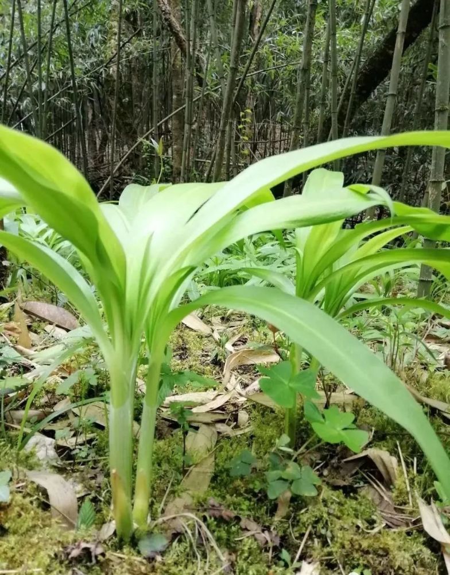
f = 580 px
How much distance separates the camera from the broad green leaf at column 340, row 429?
Depth: 0.446 m.
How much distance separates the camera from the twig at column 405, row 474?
Depth: 0.479 m.
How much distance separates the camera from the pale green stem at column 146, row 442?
Depth: 0.408 m.
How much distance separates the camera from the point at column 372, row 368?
Depth: 0.341 m.
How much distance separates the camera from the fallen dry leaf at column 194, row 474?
Depth: 0.479 m.
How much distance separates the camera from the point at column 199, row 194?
Depth: 0.468 m.
